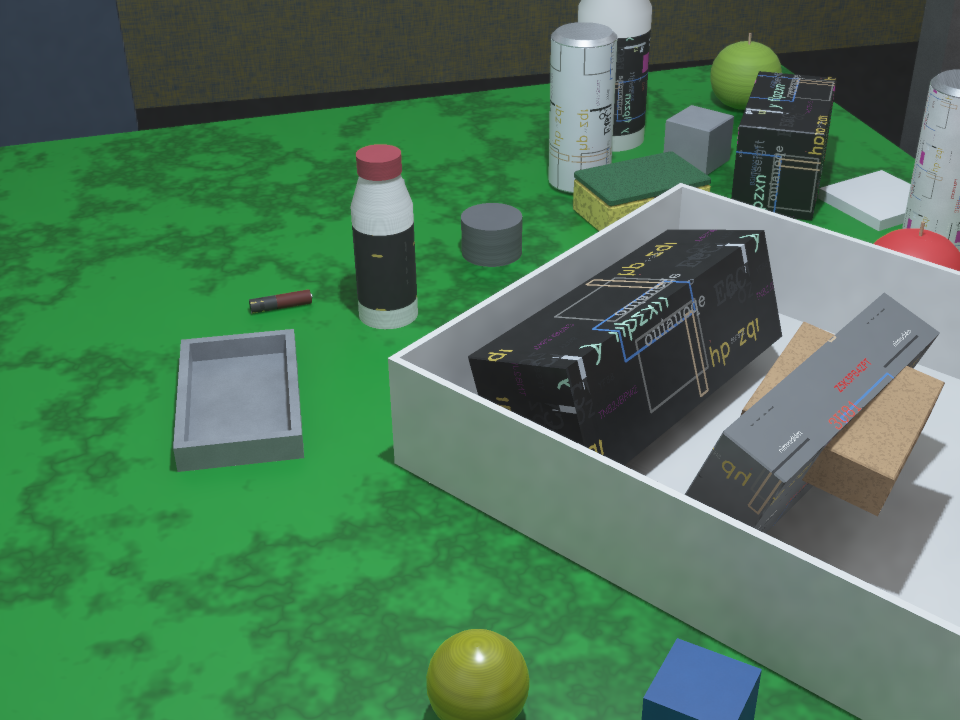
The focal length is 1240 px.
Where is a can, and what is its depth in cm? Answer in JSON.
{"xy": [581, 100], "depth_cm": 99.6}
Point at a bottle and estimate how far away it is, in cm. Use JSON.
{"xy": [383, 240], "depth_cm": 83.1}
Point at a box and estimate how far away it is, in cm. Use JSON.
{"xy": [638, 341], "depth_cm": 69.5}
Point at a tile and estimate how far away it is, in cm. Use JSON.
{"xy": [870, 199], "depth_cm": 101.1}
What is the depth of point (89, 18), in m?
2.275
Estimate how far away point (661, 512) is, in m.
0.604
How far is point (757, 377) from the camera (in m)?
0.807
